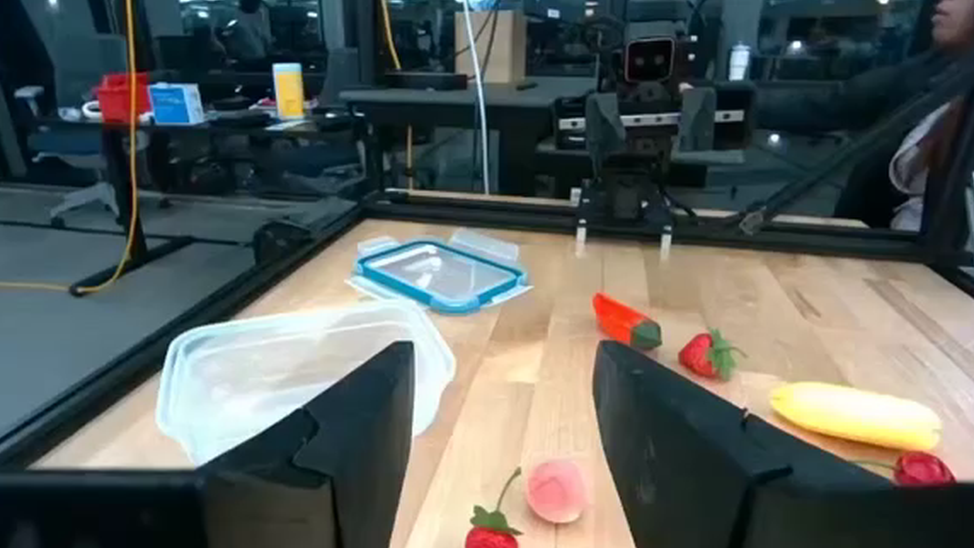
[request] If I poke the strawberry at (709, 351) on its left side, will it slide toward the centre of the photo?
[reply] No.
[request] Pushing a blind up over this picture from the bottom, which disappears first: the pink fruit at (557, 485) or the strawberry at (709, 351)?
[reply] The pink fruit.
[request] If the arm picks up the pink fruit at (557, 485) and sets it down on the strawberry at (709, 351), is its sideways motion in the image rightward?
[reply] Yes.
